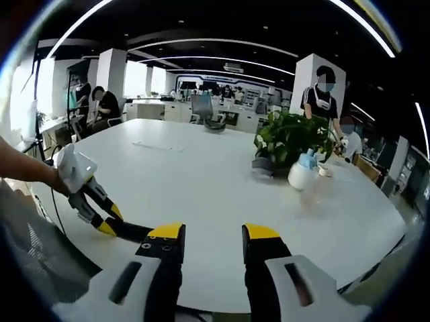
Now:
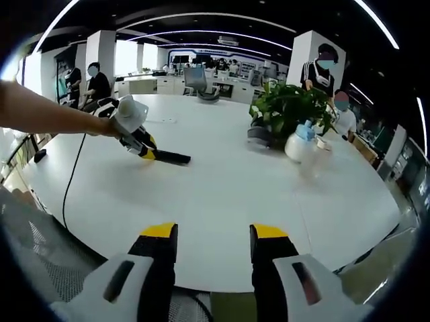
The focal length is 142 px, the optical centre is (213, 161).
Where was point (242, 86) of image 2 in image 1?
[247, 114]
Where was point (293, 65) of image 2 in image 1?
[296, 90]
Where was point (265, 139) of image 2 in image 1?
[269, 170]
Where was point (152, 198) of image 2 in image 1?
[159, 224]
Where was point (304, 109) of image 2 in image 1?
[306, 137]
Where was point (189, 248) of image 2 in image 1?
[193, 272]
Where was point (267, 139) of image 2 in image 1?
[270, 169]
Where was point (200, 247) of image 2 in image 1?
[204, 271]
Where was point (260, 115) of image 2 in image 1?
[264, 145]
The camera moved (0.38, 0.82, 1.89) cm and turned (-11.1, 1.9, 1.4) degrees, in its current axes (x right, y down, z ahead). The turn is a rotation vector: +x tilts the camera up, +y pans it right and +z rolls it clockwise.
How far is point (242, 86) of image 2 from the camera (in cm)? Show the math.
In image 1: (247, 114)
Lens distortion: too large to triangulate
Estimated depth ~ 240.9 cm
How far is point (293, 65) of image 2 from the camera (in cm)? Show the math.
In image 1: (296, 90)
Lens distortion: too large to triangulate
Estimated depth ~ 144.3 cm
